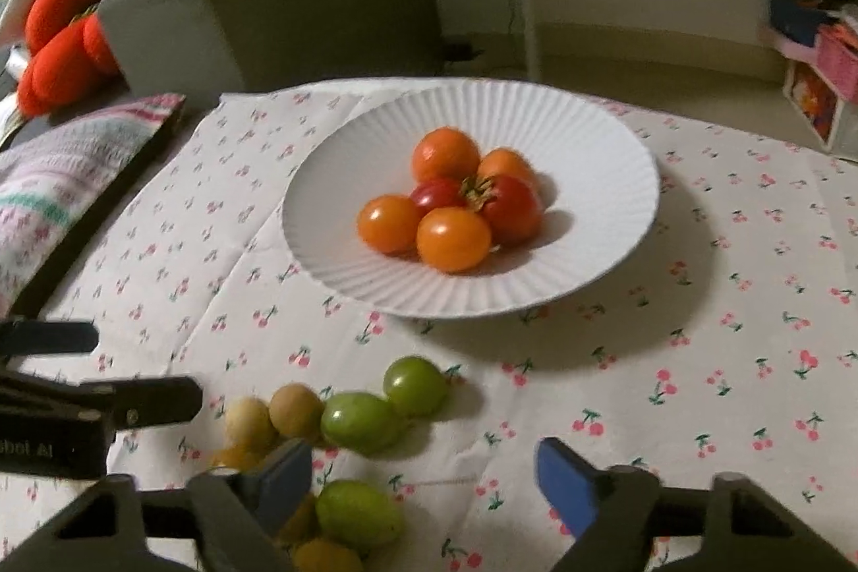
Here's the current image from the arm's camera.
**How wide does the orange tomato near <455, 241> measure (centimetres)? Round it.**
Somewhere near 4 cm.

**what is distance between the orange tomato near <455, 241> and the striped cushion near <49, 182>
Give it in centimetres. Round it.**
I get 42 cm.

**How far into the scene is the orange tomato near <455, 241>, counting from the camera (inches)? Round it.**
9 in, roughly.

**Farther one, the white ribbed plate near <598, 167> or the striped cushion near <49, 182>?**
Looks like the striped cushion.

